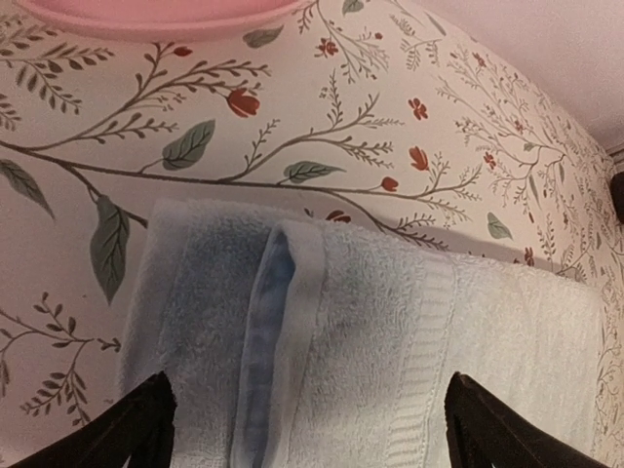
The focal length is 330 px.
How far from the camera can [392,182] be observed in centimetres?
17.3

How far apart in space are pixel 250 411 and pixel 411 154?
158 mm

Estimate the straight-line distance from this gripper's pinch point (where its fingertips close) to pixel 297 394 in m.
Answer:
0.015

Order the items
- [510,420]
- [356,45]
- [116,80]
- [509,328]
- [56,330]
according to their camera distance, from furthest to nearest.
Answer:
[356,45] → [509,328] → [116,80] → [56,330] → [510,420]

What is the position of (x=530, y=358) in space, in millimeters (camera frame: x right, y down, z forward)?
(141, 82, 168)

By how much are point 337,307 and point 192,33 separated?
0.427ft

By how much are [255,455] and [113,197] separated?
0.363 ft

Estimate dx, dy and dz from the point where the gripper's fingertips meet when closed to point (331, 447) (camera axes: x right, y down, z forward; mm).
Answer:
(9, 33, 17)

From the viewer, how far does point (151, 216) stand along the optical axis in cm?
11.9

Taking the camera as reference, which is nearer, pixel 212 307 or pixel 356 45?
pixel 212 307

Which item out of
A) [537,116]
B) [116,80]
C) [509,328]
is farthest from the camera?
[537,116]

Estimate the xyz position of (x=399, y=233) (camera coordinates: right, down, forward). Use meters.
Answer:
(0.046, 0.002, 0.166)

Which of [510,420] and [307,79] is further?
[307,79]

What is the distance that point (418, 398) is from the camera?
128 mm

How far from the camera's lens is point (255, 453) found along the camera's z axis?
0.100 m

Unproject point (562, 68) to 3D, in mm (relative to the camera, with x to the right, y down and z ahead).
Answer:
(335, -212, 317)

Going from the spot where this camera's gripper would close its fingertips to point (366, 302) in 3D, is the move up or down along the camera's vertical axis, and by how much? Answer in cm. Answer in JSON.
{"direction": "up", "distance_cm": 2.4}

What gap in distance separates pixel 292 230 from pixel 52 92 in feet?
0.413

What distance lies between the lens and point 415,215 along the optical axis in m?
0.174

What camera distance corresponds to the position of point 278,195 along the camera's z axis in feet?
0.470

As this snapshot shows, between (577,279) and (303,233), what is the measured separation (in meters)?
0.308

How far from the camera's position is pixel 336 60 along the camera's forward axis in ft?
0.593

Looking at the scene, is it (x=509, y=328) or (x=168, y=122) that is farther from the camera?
(x=509, y=328)

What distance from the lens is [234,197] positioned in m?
0.135

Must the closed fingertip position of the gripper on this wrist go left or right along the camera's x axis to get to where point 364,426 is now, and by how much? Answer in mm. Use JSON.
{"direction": "right", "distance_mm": 22}

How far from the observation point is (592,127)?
0.415 metres

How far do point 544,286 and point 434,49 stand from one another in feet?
0.658
